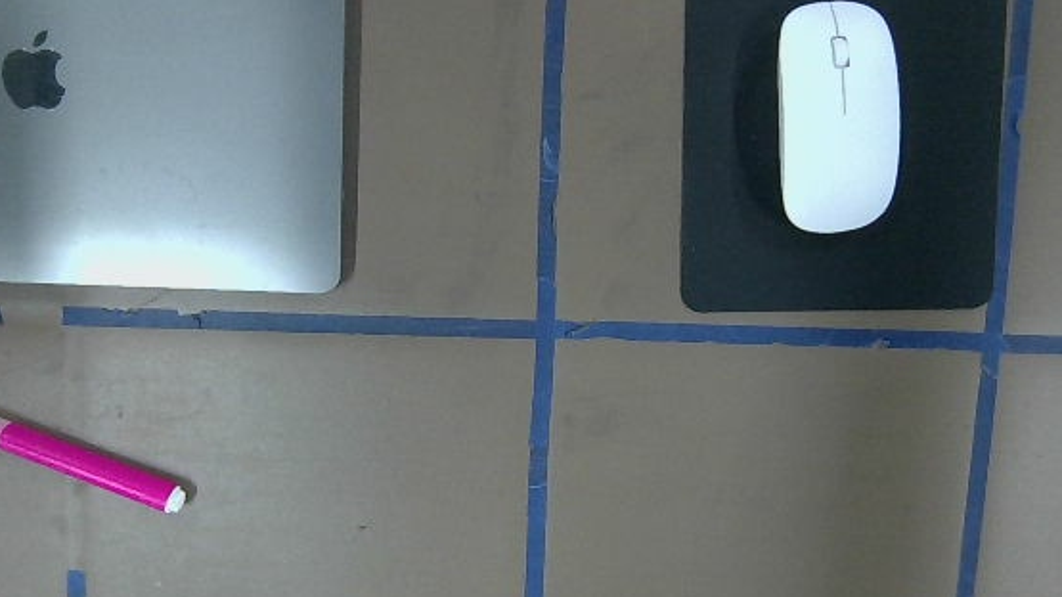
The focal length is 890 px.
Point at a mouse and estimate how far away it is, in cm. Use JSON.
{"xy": [839, 98], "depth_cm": 43.1}
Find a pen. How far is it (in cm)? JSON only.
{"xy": [87, 464], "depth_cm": 46.1}
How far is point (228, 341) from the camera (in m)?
0.464
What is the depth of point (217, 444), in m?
0.471
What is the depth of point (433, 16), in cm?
44.6
